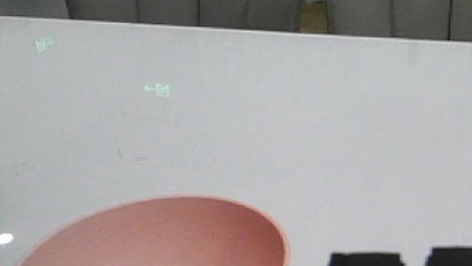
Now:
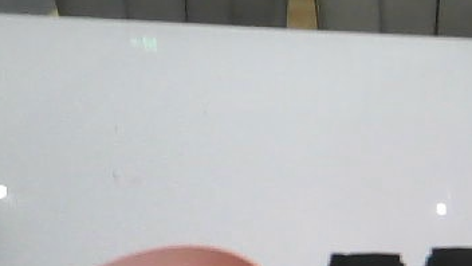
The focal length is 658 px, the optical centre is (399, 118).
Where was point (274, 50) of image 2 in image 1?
[285, 47]
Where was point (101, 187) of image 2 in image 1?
[104, 161]
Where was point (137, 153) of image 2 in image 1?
[143, 133]
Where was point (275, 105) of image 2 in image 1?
[285, 94]
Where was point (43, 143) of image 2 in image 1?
[47, 122]
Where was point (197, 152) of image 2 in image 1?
[205, 133]
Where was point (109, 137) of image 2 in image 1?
[115, 118]
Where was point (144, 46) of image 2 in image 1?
[154, 42]
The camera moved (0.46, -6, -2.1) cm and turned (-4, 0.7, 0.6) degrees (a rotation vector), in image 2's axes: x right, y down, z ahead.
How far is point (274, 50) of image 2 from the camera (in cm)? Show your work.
Same point in image 1: (285, 47)
Lens distortion: small
Corrected for the turn = (285, 47) rotated by (4, -0.7, -0.6) degrees = (275, 1)
Parallax in y = 1 − 50 = -49 px
Pixels from centre = 1 − 118 = -117 px
Depth = (focal length × move down − pixels from centre × move ahead) / parallax = (658 × (-6) − (-117) × (-2.1)) / (-49) = (-3948 − 245.7) / (-49) = -4193.7 / (-49) = 85.6 cm
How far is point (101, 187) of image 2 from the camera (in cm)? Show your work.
Same point in image 1: (104, 161)
Lens distortion: small
Corrected for the turn = (104, 161) rotated by (4, -0.7, -0.6) degrees = (95, 118)
Parallax in y = 118 − 187 = -69 px
Pixels from centre = 118 − 118 = 0 px
Depth = (focal length × move down − pixels from centre × move ahead) / parallax = (658 × (-6) − 0 × (-2.1)) / (-69) = (-3948 − 0) / (-69) = -3948 / (-69) = 57.2 cm
